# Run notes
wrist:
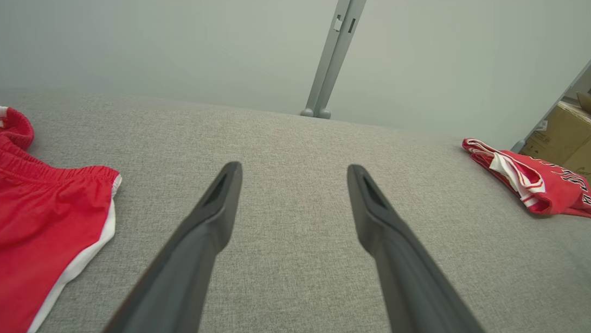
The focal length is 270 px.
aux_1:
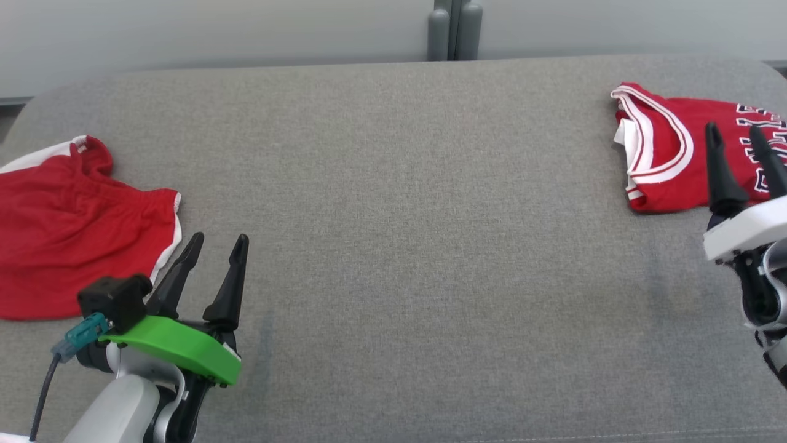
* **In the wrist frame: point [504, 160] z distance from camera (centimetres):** 40
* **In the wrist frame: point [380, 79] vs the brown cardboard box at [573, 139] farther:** brown cardboard box at [573, 139]
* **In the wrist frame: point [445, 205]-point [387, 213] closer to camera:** point [387, 213]
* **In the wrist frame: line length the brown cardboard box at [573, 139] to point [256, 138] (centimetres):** 114
